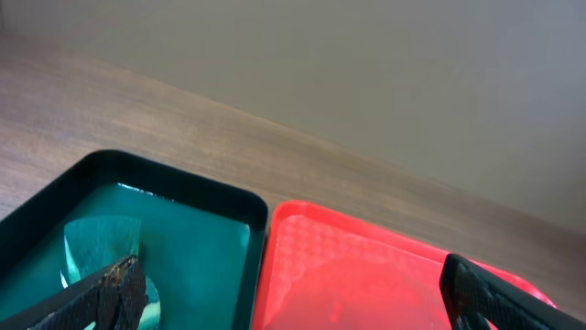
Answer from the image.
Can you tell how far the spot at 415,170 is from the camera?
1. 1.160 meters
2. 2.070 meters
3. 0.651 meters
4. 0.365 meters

3

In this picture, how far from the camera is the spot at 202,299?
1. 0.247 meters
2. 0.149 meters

1

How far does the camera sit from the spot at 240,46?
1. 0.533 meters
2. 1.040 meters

1

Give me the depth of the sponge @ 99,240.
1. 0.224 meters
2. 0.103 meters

1

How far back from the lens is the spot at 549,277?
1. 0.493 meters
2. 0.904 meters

1

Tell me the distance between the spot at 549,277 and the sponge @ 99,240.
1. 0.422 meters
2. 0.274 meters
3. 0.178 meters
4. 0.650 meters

4

